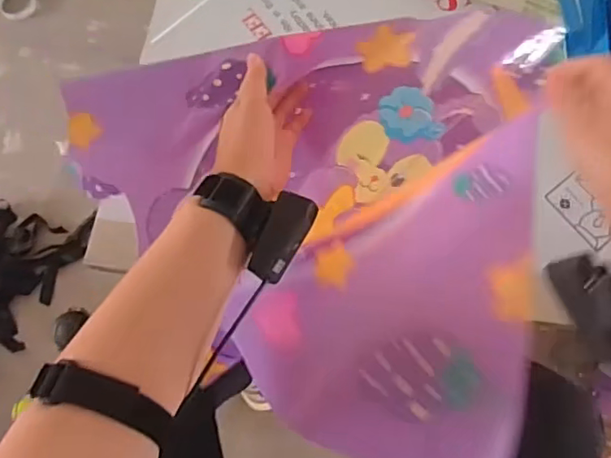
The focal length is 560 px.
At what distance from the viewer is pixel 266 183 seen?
1.504 feet

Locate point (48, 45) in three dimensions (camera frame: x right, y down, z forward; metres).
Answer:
(-0.575, -0.414, 1.262)

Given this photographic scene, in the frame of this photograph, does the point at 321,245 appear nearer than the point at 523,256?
No

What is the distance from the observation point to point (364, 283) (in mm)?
447

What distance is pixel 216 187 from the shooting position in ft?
1.428

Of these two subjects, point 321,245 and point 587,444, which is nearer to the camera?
point 321,245

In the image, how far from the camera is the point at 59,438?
0.323 m

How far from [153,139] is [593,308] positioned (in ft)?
1.292

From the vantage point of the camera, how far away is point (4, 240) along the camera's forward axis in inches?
43.52

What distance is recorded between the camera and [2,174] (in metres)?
1.187

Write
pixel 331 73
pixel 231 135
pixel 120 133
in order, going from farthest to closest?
pixel 331 73, pixel 120 133, pixel 231 135

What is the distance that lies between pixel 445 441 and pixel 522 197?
198 mm

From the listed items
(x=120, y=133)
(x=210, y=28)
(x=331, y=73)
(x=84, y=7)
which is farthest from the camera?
(x=84, y=7)

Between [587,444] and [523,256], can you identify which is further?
[587,444]

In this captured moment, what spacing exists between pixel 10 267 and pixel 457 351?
0.979 m

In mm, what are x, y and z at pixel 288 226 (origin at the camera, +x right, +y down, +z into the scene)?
(-13, -3, 442)

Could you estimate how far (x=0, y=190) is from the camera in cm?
118.0

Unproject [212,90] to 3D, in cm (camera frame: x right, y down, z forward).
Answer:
(-8.1, -12.2, 48.9)

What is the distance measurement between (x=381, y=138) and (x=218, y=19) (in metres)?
0.362

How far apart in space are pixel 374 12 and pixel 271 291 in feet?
1.637

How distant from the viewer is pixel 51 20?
128.5 cm

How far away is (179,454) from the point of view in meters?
0.556

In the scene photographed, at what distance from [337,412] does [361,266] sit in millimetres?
116
